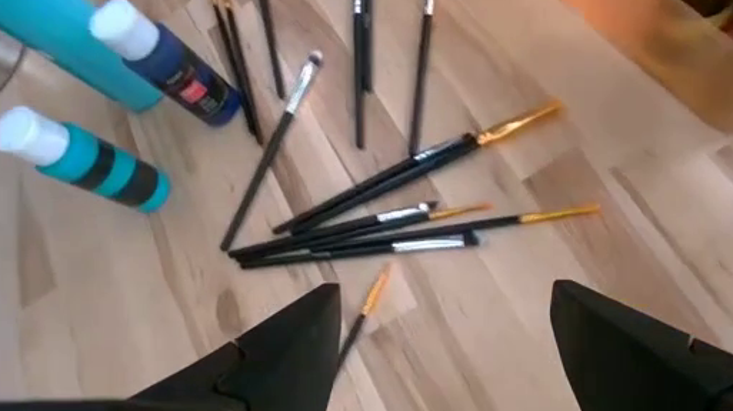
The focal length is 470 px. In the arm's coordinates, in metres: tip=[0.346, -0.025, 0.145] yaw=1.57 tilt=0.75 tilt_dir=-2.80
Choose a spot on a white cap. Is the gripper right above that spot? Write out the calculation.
White cap: pixel (123, 27)
Where the gripper would land: (515, 344)
Offset right in the picture ≈ -0.189 m
Offset up in the picture ≈ 0.162 m
Picture right, in the arm's axes = (cos(yaw), sin(yaw)) = (cos(1.57), sin(1.57)) = (0.001, 1.000)
Picture up, in the arm's axes = (-sin(yaw), cos(yaw)) = (-1.000, 0.001)
Move = offset right × picture right + offset up × picture up = -0.189 × (0.001, 1.000) + 0.162 × (-1.000, 0.001) = (-0.162, -0.189) m
New position = tip + move = (0.346, -0.025) + (-0.162, -0.189) = (0.184, -0.214) m
Length of the move = √((-0.162)² + (-0.189)²) = 0.249 m
Lined up (within 0.02 m)? 0.249 ≥ 0.02, so no
